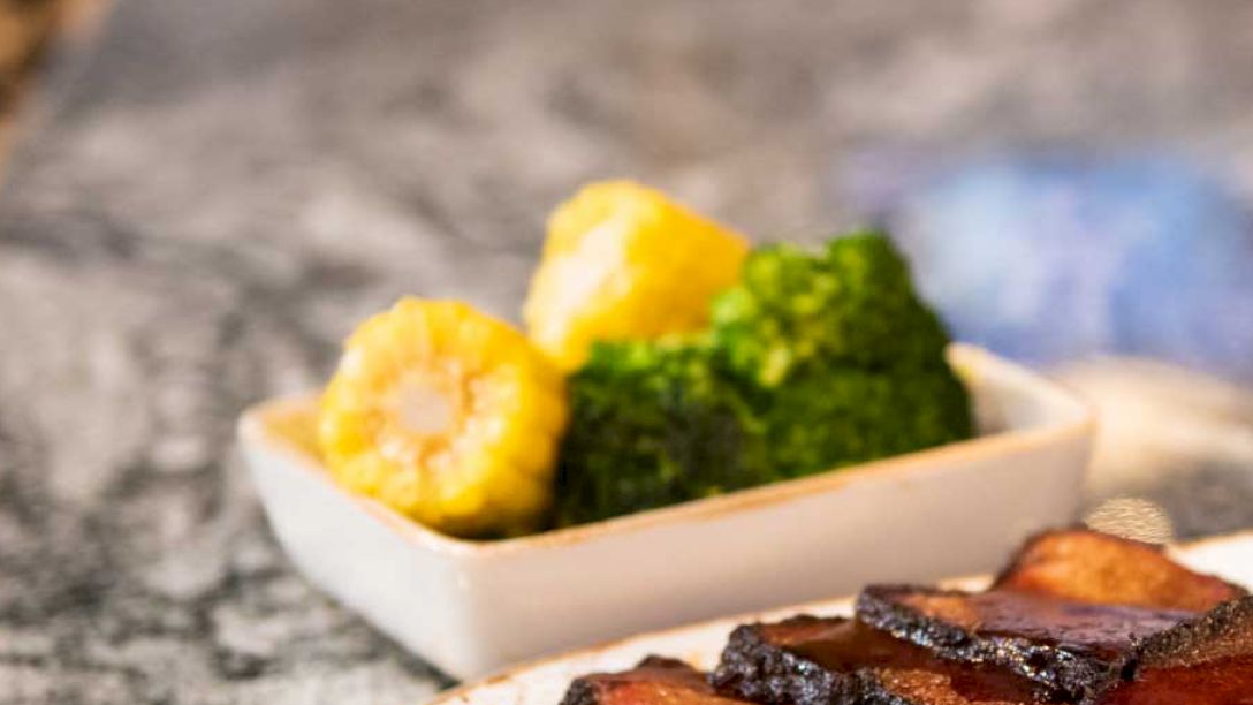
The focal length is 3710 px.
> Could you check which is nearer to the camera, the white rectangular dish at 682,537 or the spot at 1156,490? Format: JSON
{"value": "white rectangular dish at 682,537"}
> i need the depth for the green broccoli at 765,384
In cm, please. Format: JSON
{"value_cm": 71.7}
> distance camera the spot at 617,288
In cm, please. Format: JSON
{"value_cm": 74.4}
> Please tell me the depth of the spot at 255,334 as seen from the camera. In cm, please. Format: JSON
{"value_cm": 92.9}
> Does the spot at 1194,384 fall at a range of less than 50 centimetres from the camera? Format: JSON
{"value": false}
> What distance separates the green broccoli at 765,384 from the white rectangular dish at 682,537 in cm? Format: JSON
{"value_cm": 5.2}
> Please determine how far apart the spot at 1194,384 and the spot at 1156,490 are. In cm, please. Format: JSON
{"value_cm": 7.8}
